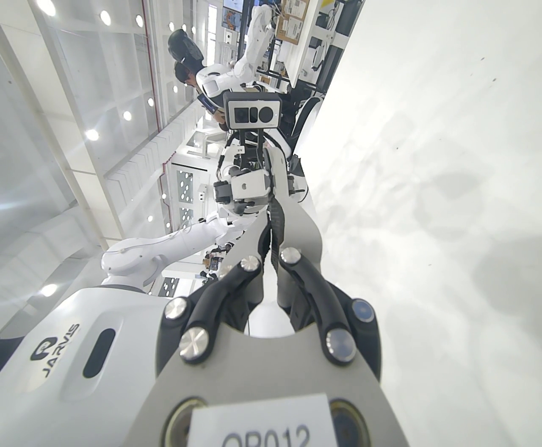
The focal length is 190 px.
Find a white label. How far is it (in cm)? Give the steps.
Location: (290, 421)
Edge pixels: (191, 420), (331, 420)
Size in pixels = 331 - 191 = 140 px
Real size: about 3.3 cm
Distance = focal length * real size / size in pixels = 190 * 3.3 / 140 = 4.5 cm
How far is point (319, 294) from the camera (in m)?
0.069
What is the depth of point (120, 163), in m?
4.004
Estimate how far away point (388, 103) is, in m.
0.267
